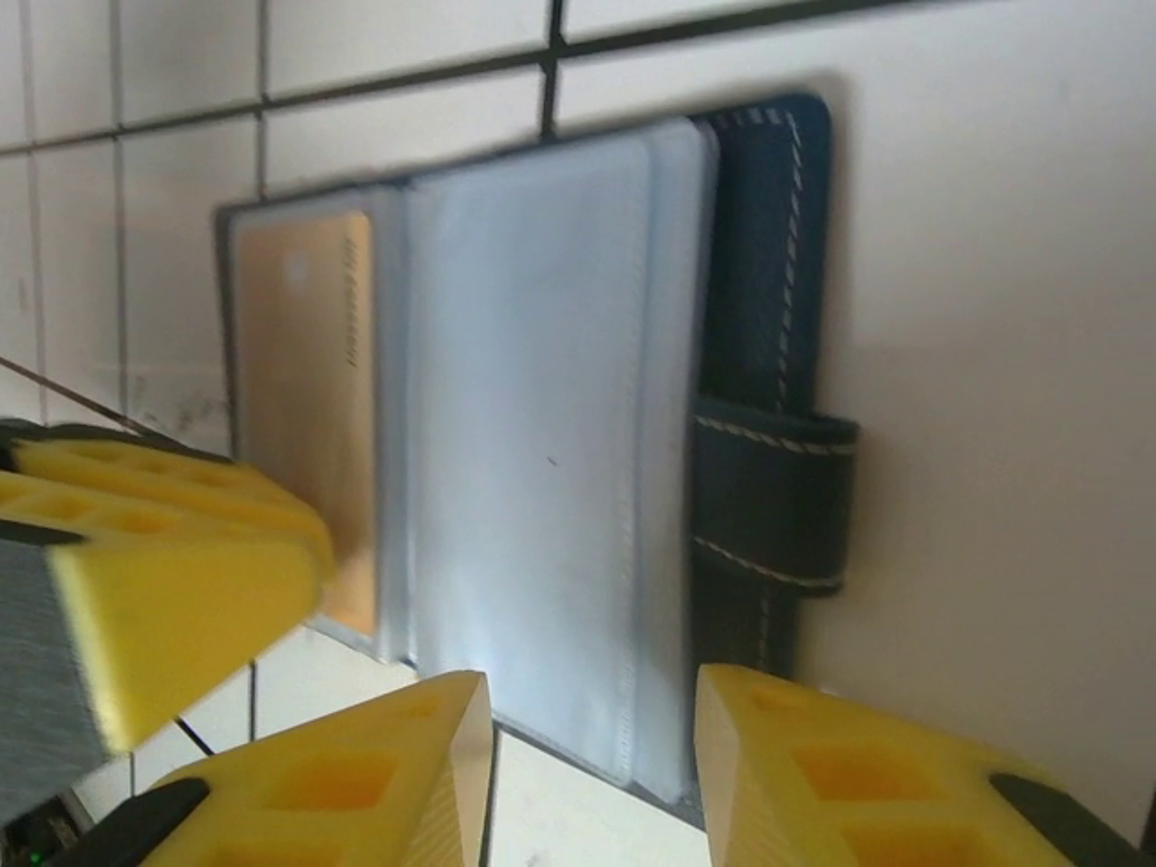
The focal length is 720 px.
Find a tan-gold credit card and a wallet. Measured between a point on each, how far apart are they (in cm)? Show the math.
Tan-gold credit card: at (302, 279), depth ≈ 15.8 cm
Wallet: at (519, 362), depth ≈ 12.5 cm
Offset across the image ≈ 5.5 cm
Depth offset = 15.8 − 12.5 = 3.3 cm
Straight-line distance = √(offset across the image² + depth offset²) = √(5.5² + 3.3²) = 6.4 cm
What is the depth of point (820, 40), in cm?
9.1
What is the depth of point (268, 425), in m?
0.17
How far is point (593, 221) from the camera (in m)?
0.11
